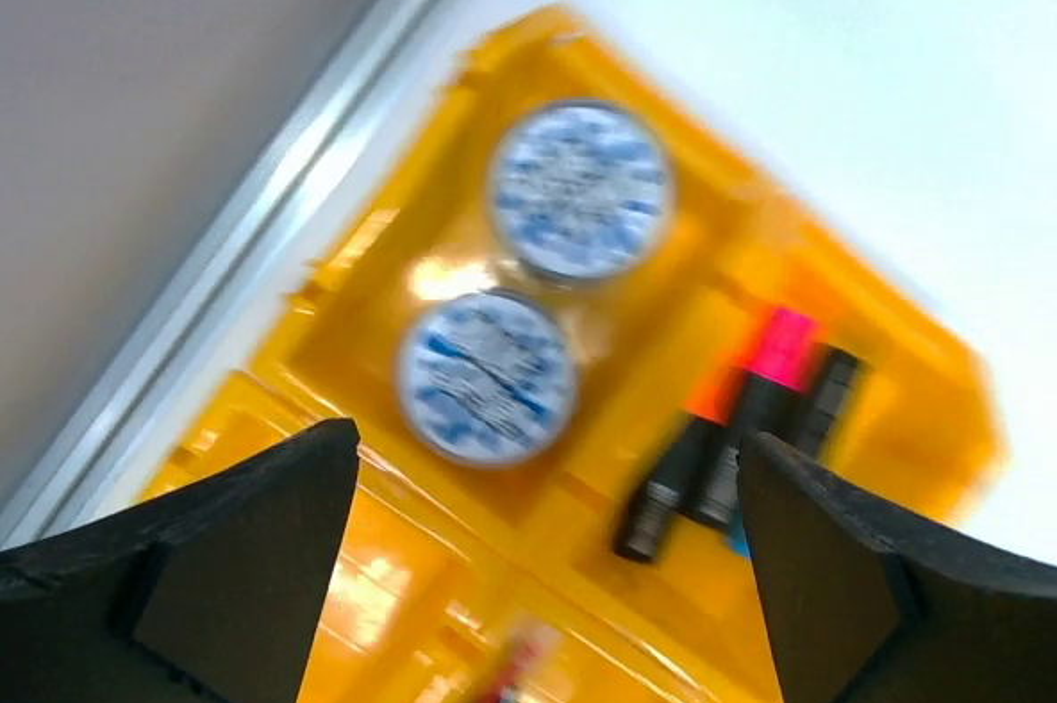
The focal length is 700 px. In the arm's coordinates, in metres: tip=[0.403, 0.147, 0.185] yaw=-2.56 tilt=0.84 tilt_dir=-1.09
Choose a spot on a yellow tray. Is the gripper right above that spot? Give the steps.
Yellow tray: at (656, 686)
Going straight down, the gripper lands at: (525, 397)
Error right in the picture ≈ 0.048 m
Error up in the picture ≈ -0.108 m
Picture right, in the arm's axes = (cos(yaw), sin(yaw)) = (cos(-2.56), sin(-2.56)) = (-0.836, -0.549)
Picture up, in the arm's axes = (-sin(yaw), cos(yaw)) = (0.549, -0.836)
Move = error right × picture right + error up × picture up = 0.048 × (-0.836, -0.549) + (-0.108) × (0.549, -0.836) = (-0.099, 0.064) m
New position = tip + move = (0.403, 0.147) + (-0.099, 0.064) = (0.304, 0.211) m
Length of the move = √((-0.099)² + 0.064²) = 0.118 m
Lined up (within 0.02 m)? 0.118 ≥ 0.02, so no
